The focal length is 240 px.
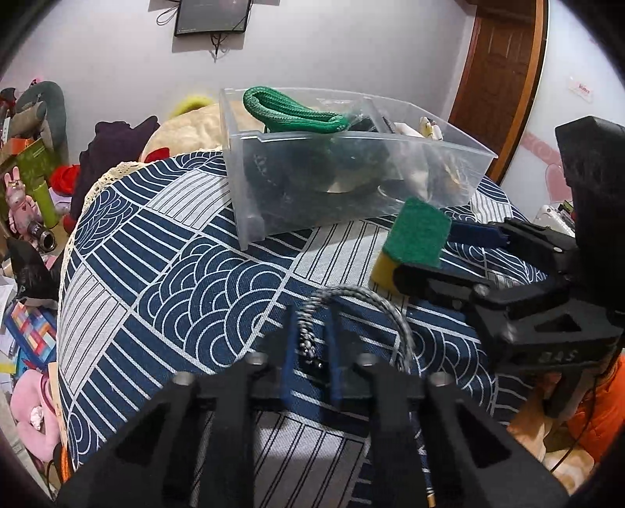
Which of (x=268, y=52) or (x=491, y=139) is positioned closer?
(x=268, y=52)

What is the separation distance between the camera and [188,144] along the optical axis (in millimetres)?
478

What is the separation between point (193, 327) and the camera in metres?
0.11

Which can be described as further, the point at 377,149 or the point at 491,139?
the point at 491,139

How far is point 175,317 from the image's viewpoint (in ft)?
0.38

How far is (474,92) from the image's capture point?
4.632ft

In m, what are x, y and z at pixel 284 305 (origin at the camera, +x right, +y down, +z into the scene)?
(-0.016, 0.029, 0.132)

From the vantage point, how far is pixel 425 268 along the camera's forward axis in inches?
4.39

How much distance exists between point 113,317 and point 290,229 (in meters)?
0.13

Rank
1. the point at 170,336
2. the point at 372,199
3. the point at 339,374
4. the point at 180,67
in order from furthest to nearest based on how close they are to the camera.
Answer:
the point at 180,67
the point at 372,199
the point at 170,336
the point at 339,374

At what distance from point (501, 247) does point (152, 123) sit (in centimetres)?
85.8

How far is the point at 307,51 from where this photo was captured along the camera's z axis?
1112 mm

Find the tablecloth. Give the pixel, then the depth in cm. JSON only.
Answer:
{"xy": [188, 274], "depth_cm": 13.5}

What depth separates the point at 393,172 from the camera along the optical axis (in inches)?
6.17

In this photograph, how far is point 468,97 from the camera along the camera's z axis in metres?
1.49

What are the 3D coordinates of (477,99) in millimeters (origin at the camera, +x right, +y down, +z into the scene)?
(1447, -1352, 1410)

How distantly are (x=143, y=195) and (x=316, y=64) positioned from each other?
155.0 centimetres

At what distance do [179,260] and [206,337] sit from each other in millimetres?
58
